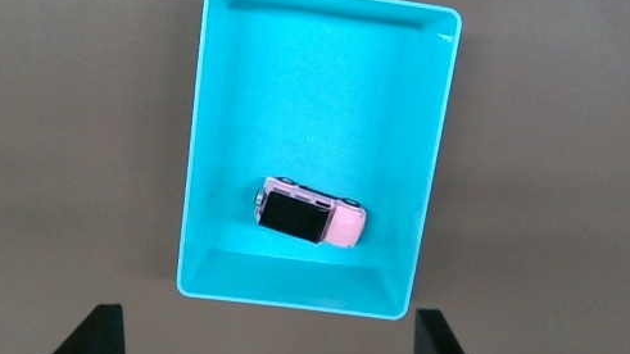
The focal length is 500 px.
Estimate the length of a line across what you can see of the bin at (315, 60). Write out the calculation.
Real span: about 24.0 cm
Opposite edges: (192, 134), (436, 163)
Apparent span = sqrt((436 - 192)^2 + (163 - 134)^2) = 246 px
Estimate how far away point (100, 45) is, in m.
0.55
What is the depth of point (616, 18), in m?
0.56
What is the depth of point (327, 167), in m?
0.58
